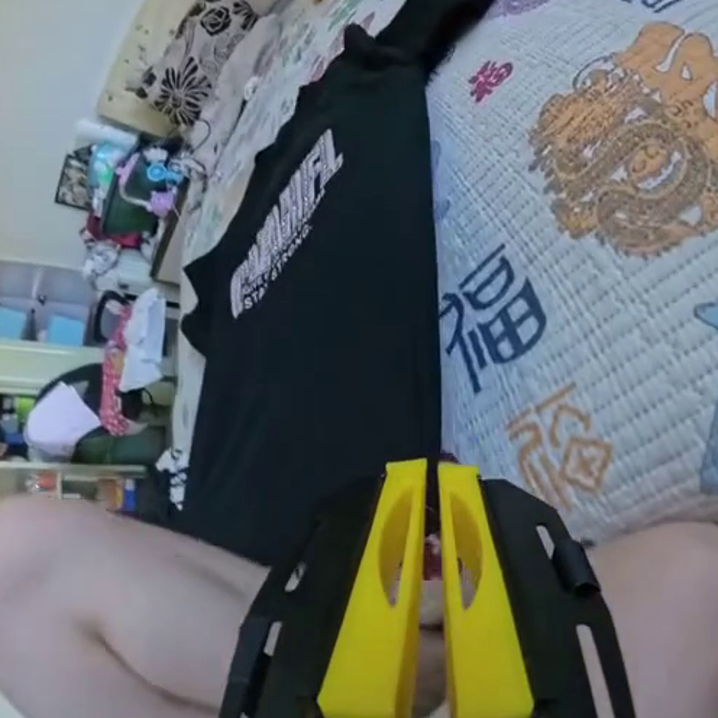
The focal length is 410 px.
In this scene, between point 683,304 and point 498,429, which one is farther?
point 498,429

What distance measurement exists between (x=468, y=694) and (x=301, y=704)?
2.8cm

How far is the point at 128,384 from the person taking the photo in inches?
64.55

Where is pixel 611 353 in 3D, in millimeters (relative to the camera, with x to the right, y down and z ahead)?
(141, -10, 203)

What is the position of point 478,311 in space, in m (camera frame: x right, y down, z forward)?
(0.088, -0.037, 0.299)

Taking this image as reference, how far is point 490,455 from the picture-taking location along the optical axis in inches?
10.16

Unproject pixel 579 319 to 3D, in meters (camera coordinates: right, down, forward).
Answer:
(0.132, -0.030, 0.226)

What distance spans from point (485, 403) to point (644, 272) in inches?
5.29

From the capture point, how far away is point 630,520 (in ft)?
0.618

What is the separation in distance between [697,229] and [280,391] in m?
0.462

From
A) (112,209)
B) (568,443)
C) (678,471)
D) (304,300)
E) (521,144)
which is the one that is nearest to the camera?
(678,471)

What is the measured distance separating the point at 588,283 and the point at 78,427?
2270mm

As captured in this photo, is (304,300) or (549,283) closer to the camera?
(549,283)

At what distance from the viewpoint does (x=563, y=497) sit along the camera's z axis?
21.2 centimetres

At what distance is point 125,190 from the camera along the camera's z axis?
199.2 centimetres

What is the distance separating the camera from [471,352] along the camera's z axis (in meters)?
0.295

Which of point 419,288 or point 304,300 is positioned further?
point 304,300

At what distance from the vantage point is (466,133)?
0.354 metres

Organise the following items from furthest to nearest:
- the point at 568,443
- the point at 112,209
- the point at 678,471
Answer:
the point at 112,209 > the point at 568,443 > the point at 678,471

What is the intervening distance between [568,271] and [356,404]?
227 millimetres

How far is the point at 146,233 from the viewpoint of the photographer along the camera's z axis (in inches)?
92.16

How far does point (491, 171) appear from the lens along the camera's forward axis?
1.047ft

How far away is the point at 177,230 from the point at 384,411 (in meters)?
2.143
